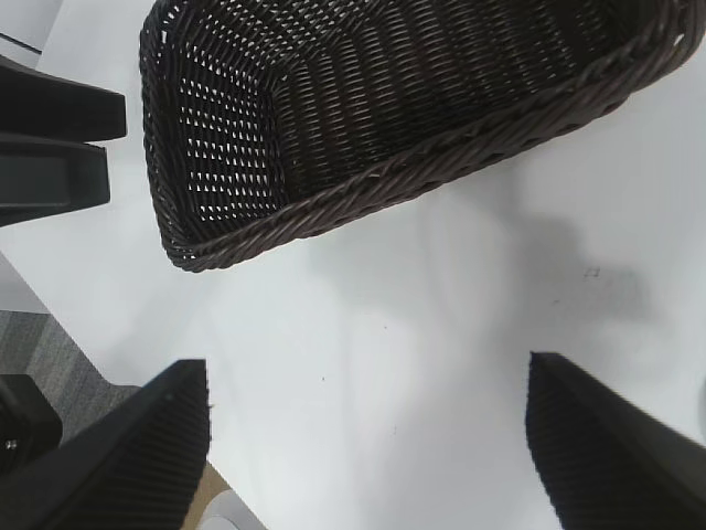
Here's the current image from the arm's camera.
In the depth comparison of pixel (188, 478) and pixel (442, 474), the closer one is pixel (188, 478).
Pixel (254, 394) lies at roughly 38.7 cm from the camera.
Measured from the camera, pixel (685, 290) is 25.7 cm away.
